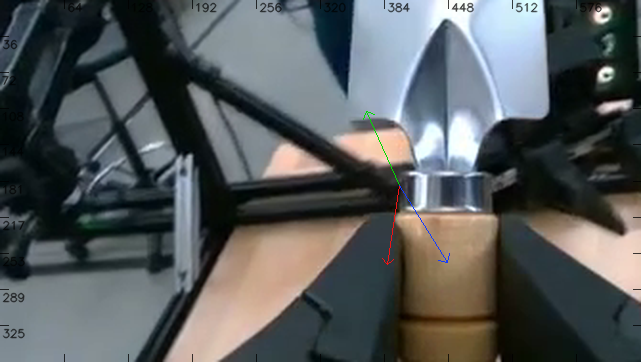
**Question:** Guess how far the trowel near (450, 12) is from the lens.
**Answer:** 10 centimetres

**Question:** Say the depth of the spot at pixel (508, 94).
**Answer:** 10 centimetres

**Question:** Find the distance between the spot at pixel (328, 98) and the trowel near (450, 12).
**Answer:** 282 centimetres

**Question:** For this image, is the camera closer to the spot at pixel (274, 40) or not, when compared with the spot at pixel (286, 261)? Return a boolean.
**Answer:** False

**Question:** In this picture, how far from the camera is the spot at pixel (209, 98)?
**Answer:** 77 centimetres

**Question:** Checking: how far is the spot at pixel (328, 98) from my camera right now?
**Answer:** 290 centimetres

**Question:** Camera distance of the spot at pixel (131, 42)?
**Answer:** 66 centimetres

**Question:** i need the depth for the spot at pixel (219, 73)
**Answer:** 68 centimetres

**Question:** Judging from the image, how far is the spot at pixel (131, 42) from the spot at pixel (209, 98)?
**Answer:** 13 centimetres

